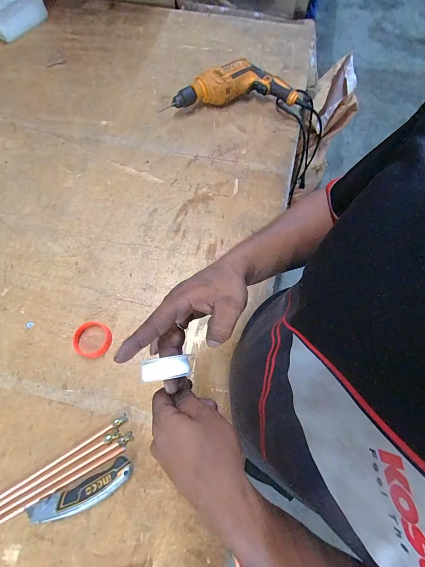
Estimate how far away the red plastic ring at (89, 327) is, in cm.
54.3
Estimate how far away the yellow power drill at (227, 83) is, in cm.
75.4
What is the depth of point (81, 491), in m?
0.438
